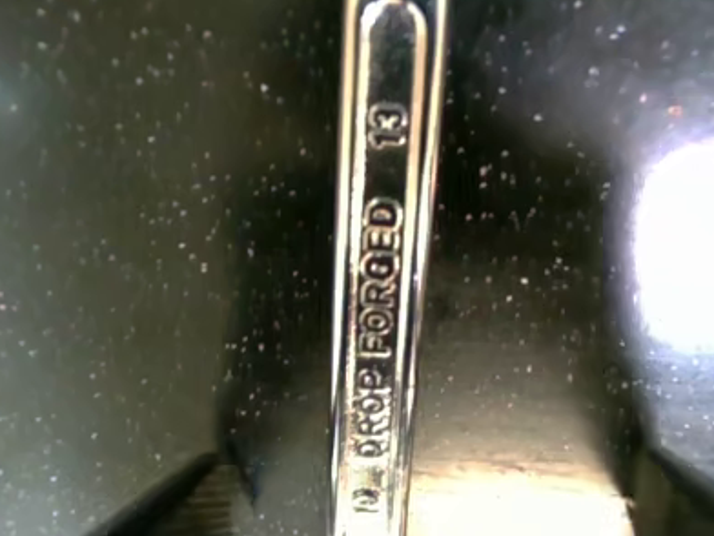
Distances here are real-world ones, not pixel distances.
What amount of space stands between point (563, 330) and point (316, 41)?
5.1cm

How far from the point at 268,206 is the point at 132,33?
0.086 ft

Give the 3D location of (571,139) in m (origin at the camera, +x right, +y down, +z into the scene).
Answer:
(0.027, -0.016, 0.072)

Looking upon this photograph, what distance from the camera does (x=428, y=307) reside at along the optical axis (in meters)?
0.083

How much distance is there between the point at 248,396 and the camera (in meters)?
0.093

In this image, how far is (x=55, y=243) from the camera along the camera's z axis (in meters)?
0.087

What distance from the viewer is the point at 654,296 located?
7.9 centimetres

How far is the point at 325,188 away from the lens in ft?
0.259

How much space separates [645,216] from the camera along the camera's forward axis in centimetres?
7.5

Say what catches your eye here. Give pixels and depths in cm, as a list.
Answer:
- wrench shaft [383, 268]: 8.0 cm

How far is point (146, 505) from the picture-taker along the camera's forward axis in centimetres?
8.3

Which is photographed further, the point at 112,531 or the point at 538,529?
the point at 538,529

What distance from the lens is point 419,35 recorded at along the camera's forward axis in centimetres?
6.9

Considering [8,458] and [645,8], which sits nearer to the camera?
[645,8]

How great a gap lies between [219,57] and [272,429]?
56 millimetres

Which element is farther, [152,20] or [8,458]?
[8,458]

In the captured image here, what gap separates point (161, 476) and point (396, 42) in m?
0.079

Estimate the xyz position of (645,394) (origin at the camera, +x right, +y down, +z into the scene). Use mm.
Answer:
(43, 19, 85)
